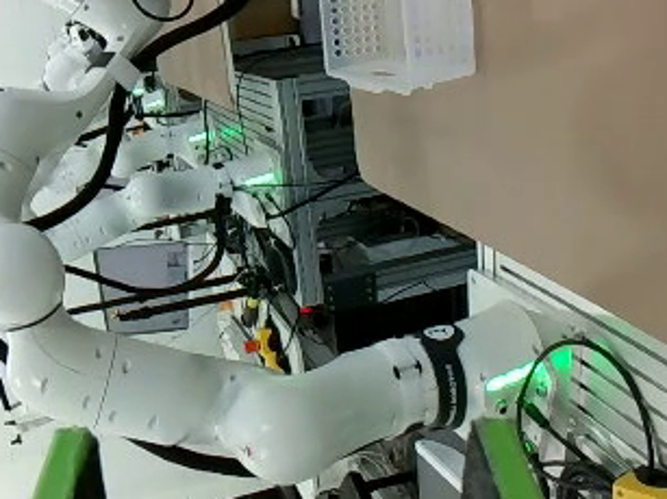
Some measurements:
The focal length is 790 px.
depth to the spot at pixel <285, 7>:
375.8 centimeters.
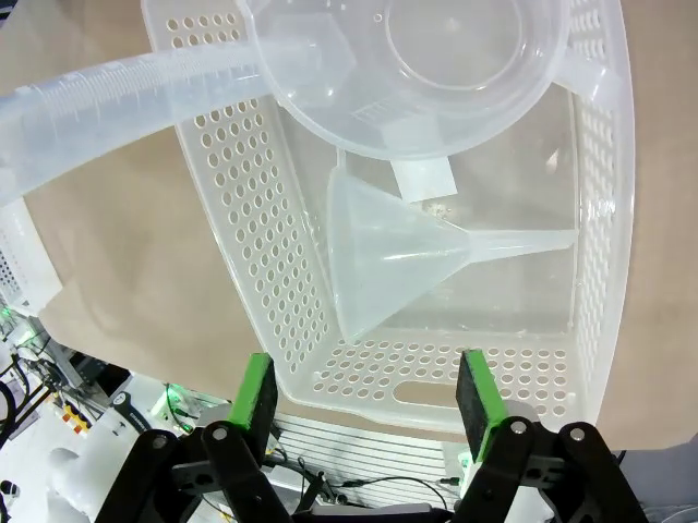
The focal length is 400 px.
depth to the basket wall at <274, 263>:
25.8 centimeters.
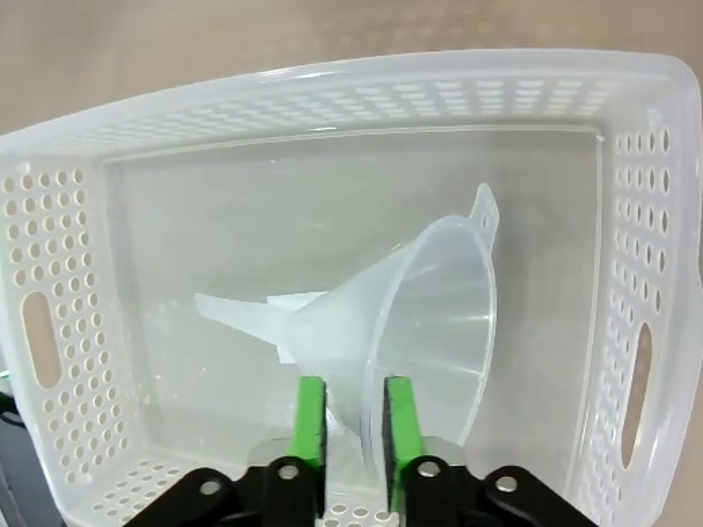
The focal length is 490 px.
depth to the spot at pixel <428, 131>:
20.1 centimeters.
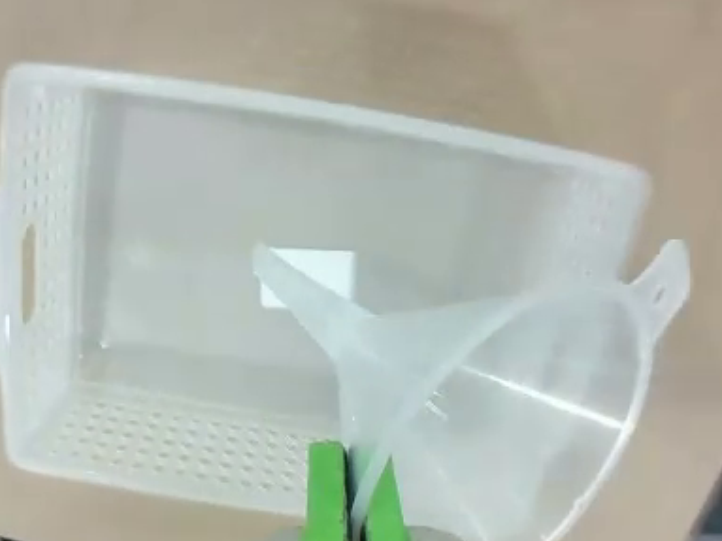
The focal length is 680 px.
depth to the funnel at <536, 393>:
17.8 centimeters.
